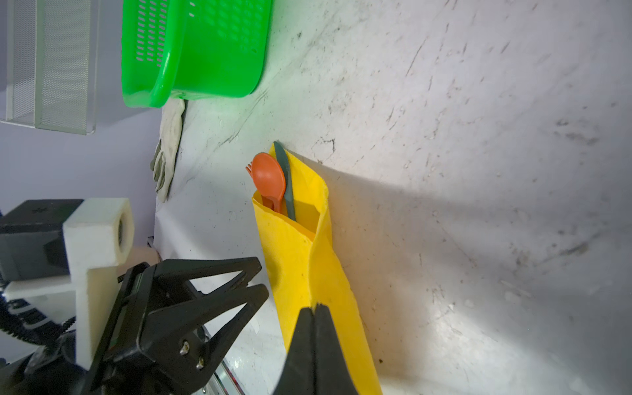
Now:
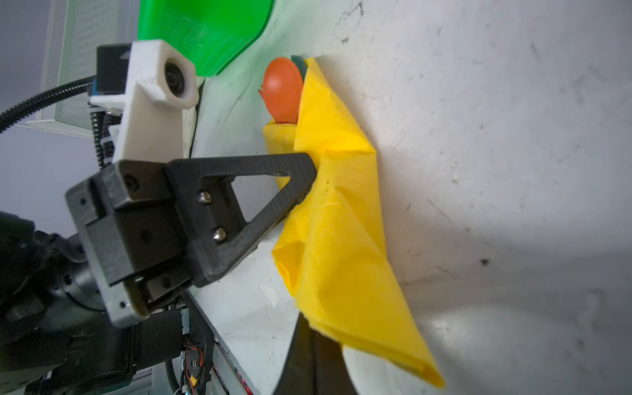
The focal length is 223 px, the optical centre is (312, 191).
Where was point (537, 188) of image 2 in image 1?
[408, 335]
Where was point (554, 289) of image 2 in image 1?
[407, 387]
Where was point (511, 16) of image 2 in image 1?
[414, 229]
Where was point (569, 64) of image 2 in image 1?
[432, 278]
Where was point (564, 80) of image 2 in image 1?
[428, 285]
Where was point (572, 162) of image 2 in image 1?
[424, 330]
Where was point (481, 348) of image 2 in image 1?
out of view
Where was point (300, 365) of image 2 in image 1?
on the gripper
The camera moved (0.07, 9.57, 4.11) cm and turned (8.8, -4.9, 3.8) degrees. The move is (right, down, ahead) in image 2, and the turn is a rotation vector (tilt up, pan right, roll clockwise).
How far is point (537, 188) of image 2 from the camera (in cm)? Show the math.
Match in image 1: (408, 335)
Lens distortion: small, but non-square pixels can throw off triangulation
Estimated depth ≈ 7.2 cm
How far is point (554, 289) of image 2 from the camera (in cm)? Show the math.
Match in image 1: (407, 387)
Lens distortion: small, but non-square pixels can throw off triangulation
Estimated depth ≈ 6.8 cm
